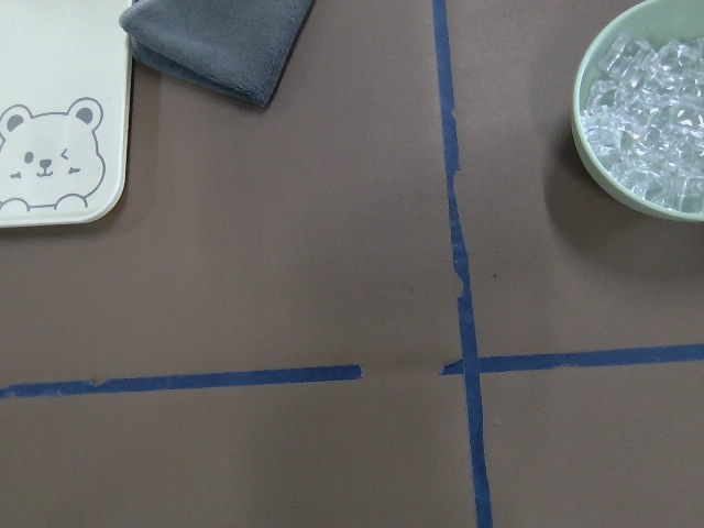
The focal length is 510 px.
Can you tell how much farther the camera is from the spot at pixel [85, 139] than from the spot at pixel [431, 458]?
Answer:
Estimated 7.1 cm.
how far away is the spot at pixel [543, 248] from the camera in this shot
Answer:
About 33.6 cm.
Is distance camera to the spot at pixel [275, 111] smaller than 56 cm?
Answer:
yes
